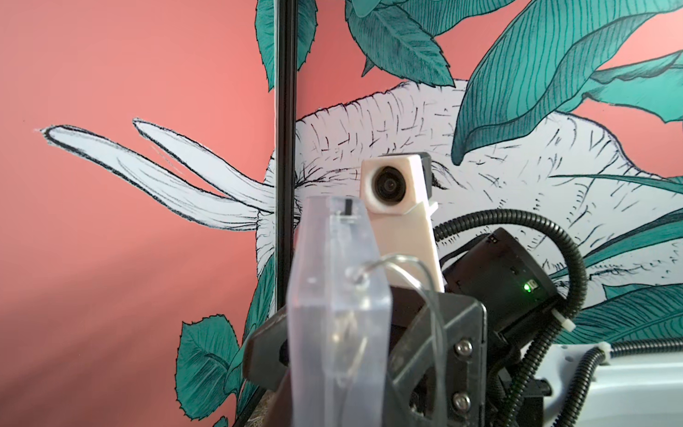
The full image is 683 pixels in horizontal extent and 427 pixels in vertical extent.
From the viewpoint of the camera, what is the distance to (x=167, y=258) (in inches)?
17.36

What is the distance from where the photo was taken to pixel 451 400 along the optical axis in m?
0.142

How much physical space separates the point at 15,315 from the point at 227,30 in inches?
17.34

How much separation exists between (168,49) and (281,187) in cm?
35.0

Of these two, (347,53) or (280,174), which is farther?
(280,174)

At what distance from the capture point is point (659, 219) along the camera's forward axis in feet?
1.750

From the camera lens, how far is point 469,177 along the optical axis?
0.600 meters

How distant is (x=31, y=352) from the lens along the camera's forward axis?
0.960 feet

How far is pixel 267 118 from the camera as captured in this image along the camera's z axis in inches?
25.17

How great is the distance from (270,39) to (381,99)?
249 millimetres

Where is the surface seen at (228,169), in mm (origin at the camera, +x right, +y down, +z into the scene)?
(-201, -73, 543)

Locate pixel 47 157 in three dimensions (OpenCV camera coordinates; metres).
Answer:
(-0.279, -0.050, 0.287)

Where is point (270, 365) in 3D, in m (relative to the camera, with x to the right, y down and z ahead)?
(-0.030, 0.060, 0.132)

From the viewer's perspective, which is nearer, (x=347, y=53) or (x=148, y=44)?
(x=148, y=44)

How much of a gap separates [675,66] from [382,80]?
44.8 centimetres

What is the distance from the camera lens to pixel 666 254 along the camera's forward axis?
1.786 ft

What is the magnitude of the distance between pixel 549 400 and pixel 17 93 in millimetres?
491

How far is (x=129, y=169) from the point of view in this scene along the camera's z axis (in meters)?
0.369

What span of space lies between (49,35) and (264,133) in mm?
375

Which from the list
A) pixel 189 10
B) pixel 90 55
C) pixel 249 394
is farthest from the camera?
pixel 189 10

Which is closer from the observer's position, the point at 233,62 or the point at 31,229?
the point at 31,229

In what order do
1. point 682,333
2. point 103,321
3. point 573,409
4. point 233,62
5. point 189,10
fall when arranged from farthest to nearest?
1. point 682,333
2. point 233,62
3. point 189,10
4. point 103,321
5. point 573,409

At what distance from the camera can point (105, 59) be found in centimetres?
32.6
